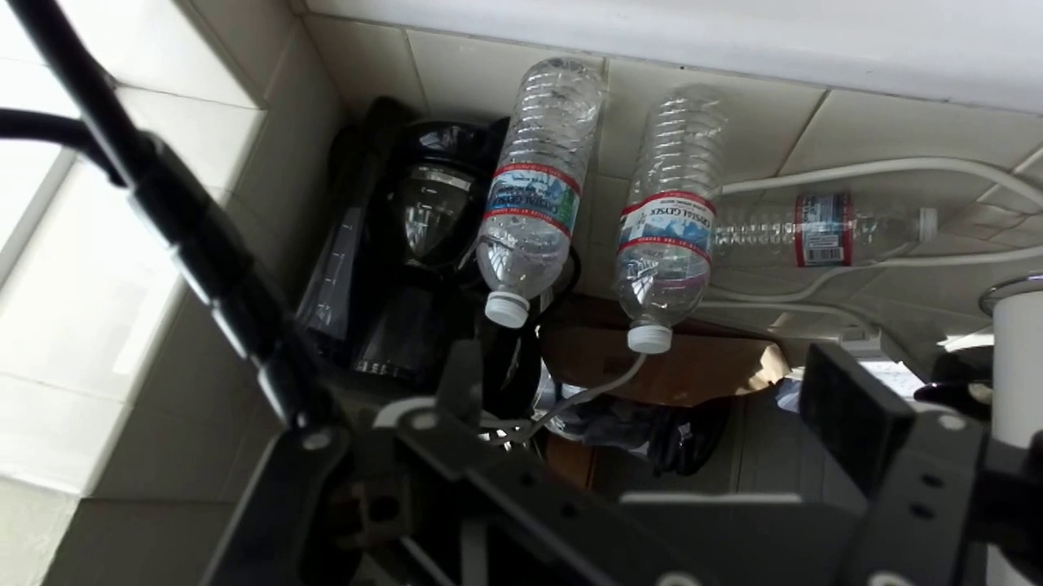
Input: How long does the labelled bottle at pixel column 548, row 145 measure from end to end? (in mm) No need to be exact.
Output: 201 mm.
